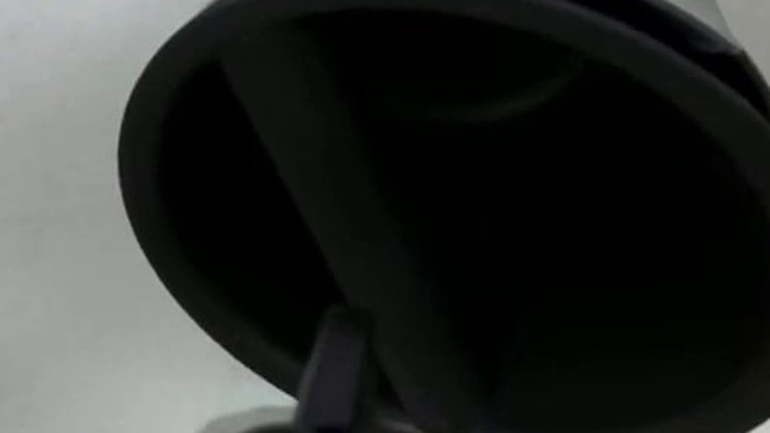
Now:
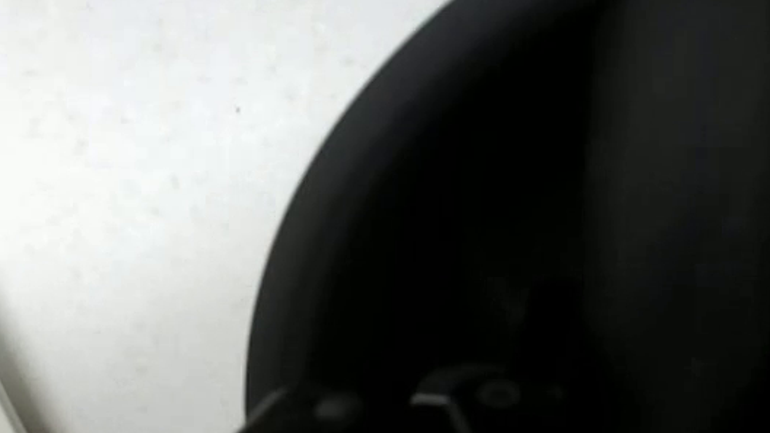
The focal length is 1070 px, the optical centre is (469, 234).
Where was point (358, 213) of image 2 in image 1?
moved
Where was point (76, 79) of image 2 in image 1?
out of view
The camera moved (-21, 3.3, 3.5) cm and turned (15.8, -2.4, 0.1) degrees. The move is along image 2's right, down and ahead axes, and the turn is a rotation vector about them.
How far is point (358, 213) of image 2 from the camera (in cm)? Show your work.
Same point in image 1: it moved, so can't triangulate
Depth by eye ≈ 14.2 cm
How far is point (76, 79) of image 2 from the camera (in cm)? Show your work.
Same point in image 1: out of view, so can't triangulate
Depth by eye ≈ 35.8 cm
